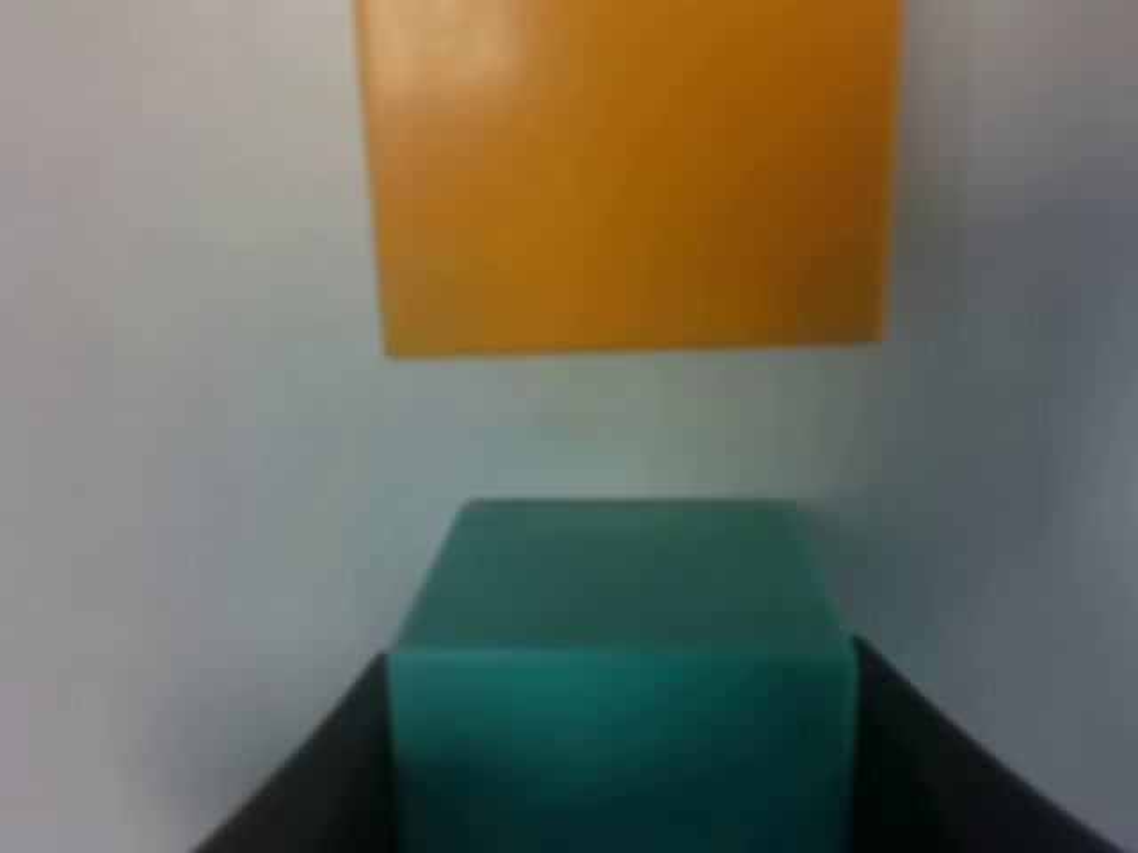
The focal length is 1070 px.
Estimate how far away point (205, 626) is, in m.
0.133
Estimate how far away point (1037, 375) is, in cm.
12.4
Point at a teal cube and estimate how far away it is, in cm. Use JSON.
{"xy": [623, 676], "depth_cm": 9.9}
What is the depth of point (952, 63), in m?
0.116
